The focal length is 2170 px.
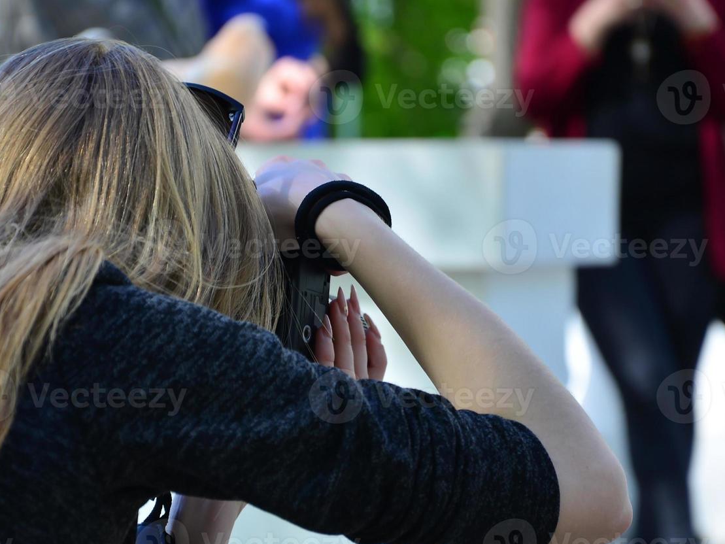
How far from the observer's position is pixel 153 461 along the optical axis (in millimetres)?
2120

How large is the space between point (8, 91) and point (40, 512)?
683 mm

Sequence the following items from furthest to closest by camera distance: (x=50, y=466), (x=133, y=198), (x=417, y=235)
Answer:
(x=417, y=235), (x=133, y=198), (x=50, y=466)

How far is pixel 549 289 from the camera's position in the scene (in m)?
6.32

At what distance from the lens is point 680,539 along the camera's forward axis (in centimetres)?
669

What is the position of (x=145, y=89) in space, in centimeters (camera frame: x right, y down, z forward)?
(-26, -22, 257)

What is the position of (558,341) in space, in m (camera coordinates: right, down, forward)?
(0.57, 0.20, 6.29)

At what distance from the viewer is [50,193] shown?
2.46 meters

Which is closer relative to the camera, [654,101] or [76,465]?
[76,465]

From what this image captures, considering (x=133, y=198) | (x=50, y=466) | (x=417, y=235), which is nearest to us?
(x=50, y=466)

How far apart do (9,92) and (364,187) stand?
1.57 feet

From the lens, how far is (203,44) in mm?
6261

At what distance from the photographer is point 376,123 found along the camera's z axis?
26.6 meters

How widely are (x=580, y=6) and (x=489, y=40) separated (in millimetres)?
7876

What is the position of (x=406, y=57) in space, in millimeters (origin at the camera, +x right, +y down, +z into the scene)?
(557, -2692, 27131)

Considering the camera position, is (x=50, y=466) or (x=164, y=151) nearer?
(x=50, y=466)

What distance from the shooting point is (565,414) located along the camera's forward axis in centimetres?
252

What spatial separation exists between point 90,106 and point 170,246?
21 centimetres

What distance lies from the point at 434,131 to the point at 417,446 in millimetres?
24814

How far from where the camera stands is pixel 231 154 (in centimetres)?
271

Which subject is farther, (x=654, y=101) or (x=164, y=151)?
(x=654, y=101)

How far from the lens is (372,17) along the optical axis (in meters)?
26.2

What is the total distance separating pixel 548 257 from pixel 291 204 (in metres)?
3.43
